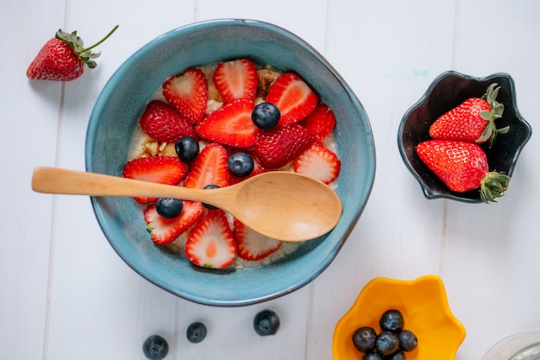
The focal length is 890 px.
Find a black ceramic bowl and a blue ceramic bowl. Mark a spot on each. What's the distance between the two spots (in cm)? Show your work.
Black ceramic bowl: pixel (446, 102), depth ≈ 53.3 cm
Blue ceramic bowl: pixel (129, 110), depth ≈ 51.1 cm
Gap across the image ≈ 18.7 cm
Depth gap = 53.3 − 51.1 = 2.2 cm
Straight-line distance = √(gap across the image² + depth gap²) = √(18.7² + 2.2²) = 18.8 cm
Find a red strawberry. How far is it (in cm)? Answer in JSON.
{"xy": [462, 167], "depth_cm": 51.3}
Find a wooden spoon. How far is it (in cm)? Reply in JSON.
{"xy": [241, 198], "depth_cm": 49.3}
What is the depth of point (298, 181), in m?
0.495
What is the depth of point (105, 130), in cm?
49.3
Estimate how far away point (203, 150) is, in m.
0.513
